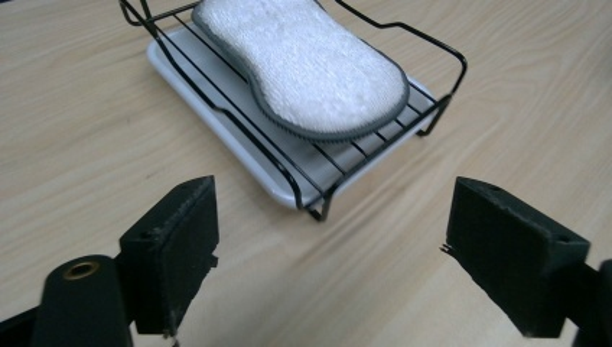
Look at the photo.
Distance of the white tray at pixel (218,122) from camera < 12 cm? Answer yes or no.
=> no
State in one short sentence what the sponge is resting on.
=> The sponge is resting on a black wire rack.
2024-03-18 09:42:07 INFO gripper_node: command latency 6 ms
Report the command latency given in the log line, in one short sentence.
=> The command latency is 6 ms.
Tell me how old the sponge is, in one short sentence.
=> I can't tell how old the sponge is from the photo.
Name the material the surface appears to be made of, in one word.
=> Wood
